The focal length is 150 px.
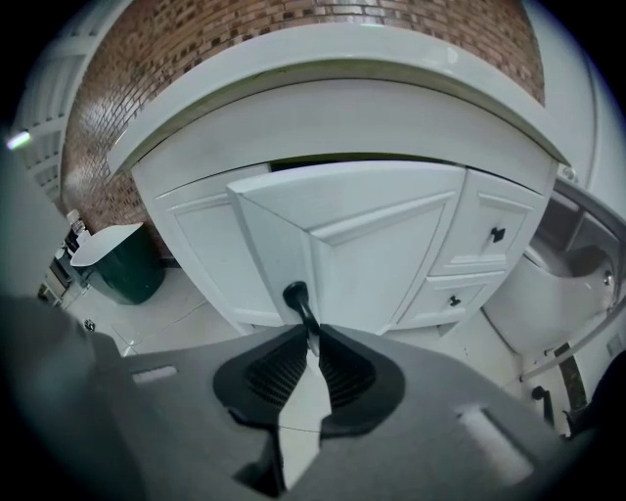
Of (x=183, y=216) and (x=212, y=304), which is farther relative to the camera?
(x=212, y=304)

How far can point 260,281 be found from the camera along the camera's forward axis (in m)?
0.34

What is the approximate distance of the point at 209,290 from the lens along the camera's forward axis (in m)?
0.40

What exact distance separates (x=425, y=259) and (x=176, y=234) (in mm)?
534

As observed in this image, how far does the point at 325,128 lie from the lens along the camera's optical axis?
14.5 cm

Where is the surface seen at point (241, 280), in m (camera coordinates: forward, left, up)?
(0.349, 0.182, -0.074)

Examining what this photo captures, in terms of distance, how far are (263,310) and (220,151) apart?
42.6 cm

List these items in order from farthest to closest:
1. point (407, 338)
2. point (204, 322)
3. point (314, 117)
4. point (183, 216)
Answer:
point (204, 322)
point (407, 338)
point (183, 216)
point (314, 117)

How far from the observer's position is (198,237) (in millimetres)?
274

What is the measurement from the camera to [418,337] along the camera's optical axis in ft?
1.72

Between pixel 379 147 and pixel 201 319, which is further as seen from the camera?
pixel 201 319

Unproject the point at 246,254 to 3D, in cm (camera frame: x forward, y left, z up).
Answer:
(29.1, 13.7, -0.8)

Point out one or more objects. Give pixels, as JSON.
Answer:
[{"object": "panelled door", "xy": [381, 246]}]

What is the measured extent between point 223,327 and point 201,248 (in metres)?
0.64

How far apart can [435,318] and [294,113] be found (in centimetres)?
61.1

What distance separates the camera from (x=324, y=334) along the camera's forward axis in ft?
0.31

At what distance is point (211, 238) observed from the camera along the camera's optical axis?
27.3 centimetres

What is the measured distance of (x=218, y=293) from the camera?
0.40 meters
